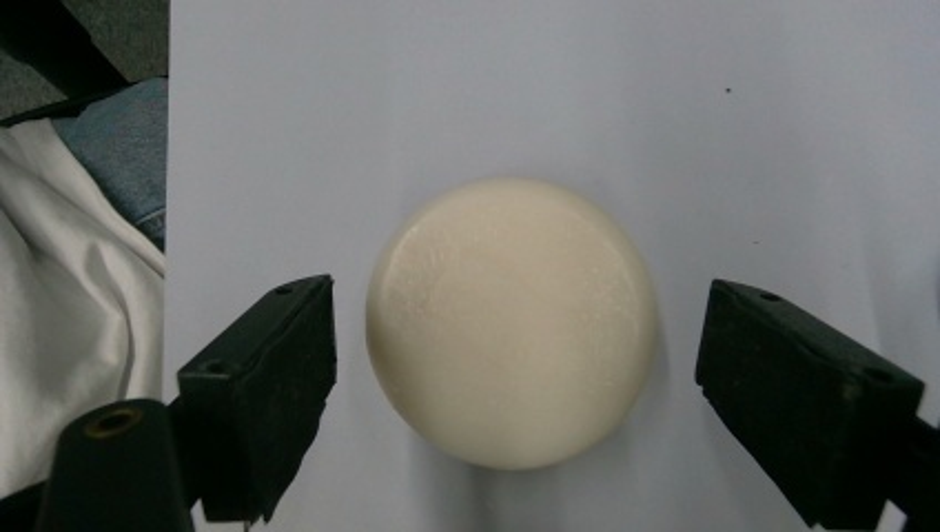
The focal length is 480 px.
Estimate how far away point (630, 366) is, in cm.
9.9
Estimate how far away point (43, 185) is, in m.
0.25
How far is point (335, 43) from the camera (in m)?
0.15
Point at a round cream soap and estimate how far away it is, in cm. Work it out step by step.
Position in the image: (511, 322)
Opposite edges: (366, 324), (657, 324)
Apparent size = 657 - 366 = 291 px
Physical size ≈ 6.2 cm
Depth = focal length × physical size / apparent size = 480 × 6.2 / 291 = 10.2 cm
